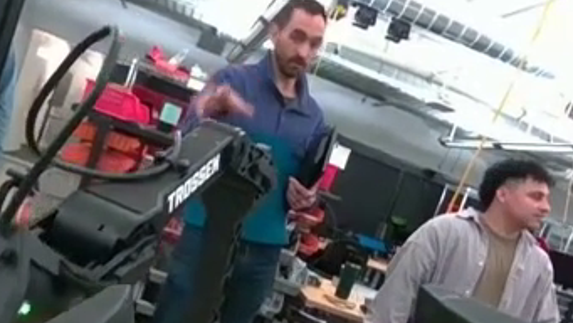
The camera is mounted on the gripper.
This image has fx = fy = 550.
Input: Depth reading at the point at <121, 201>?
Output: ~0.39m
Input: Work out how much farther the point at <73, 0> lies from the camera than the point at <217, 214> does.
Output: ~4.07m
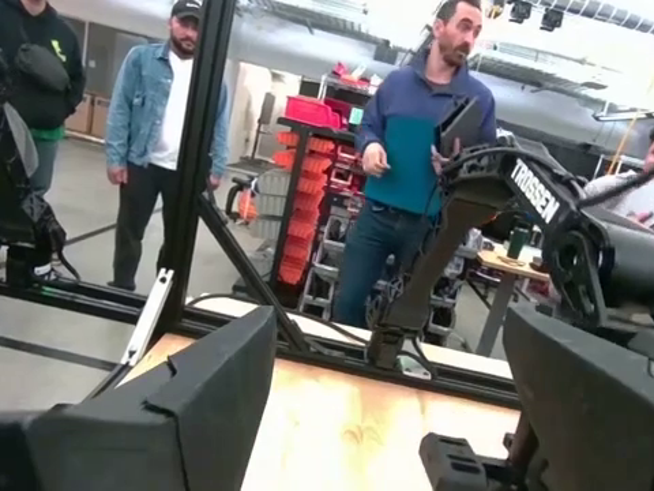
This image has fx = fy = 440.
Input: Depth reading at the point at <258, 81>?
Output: ~4.50m
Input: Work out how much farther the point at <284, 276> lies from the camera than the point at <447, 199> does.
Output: ~2.25m
